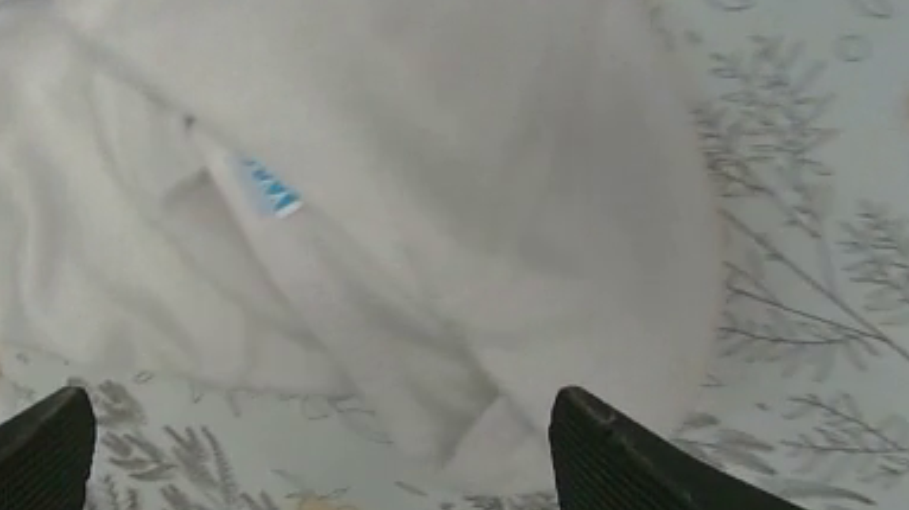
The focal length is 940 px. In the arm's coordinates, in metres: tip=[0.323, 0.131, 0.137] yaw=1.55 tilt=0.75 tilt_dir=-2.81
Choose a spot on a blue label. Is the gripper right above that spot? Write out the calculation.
Blue label: pixel (276, 198)
Where the gripper would land: (459, 285)
Error right in the image ≈ -0.055 m
Error up in the image ≈ 0.023 m
Image right, in the arm's axes = (cos(yaw), sin(yaw)) = (cos(1.55), sin(1.55)) = (0.021, 1.000)
Image up, in the arm's axes = (-sin(yaw), cos(yaw)) = (-1.000, 0.021)
Move = error right × image right + error up × image up = -0.055 × (0.021, 1.000) + 0.023 × (-1.000, 0.021) = (-0.024, -0.055) m
Target = tip + move = (0.323, 0.131) + (-0.024, -0.055) = (0.299, 0.076) m
Distance to move = √((-0.024)² + (-0.055)²) = 0.060 m
Lined up (within 0.02 m)? 0.060 ≥ 0.02, so no
